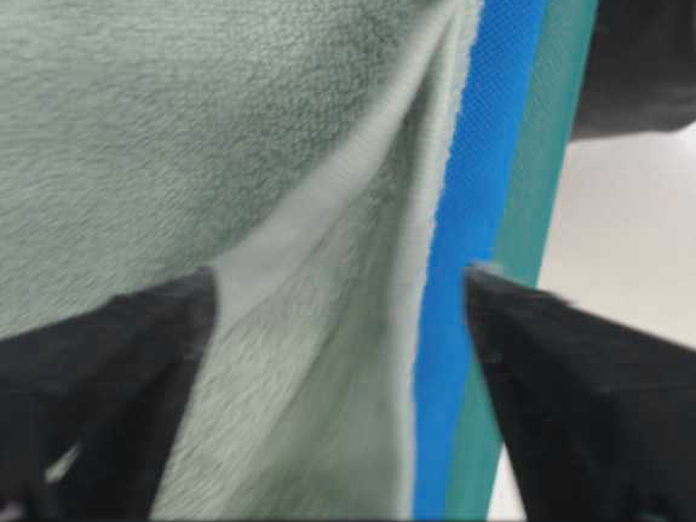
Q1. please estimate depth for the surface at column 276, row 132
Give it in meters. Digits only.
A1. 0.190

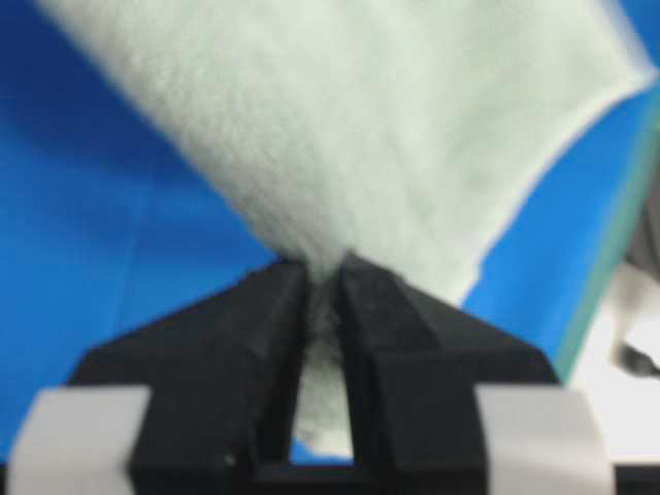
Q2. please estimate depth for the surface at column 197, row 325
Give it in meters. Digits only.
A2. 0.107

